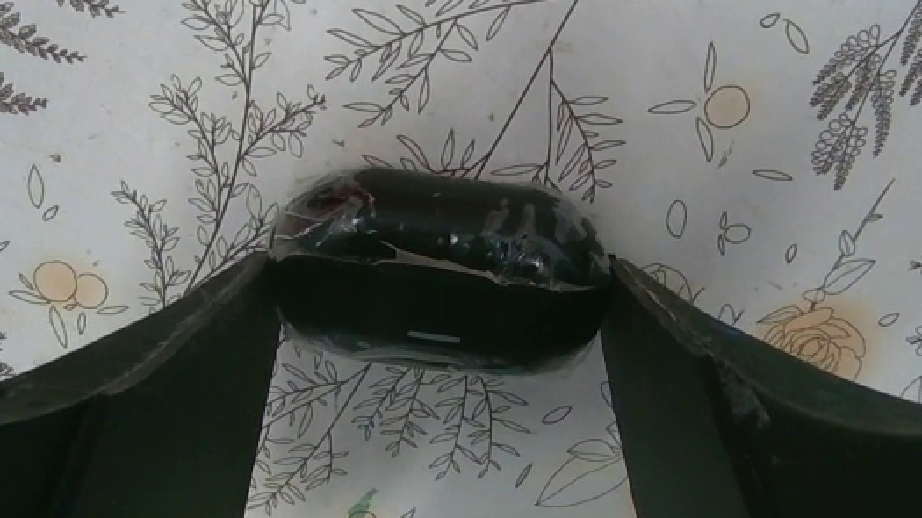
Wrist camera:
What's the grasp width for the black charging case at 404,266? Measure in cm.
3.6 cm
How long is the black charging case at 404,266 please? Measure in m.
0.064 m
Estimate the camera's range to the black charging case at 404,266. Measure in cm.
12.3 cm
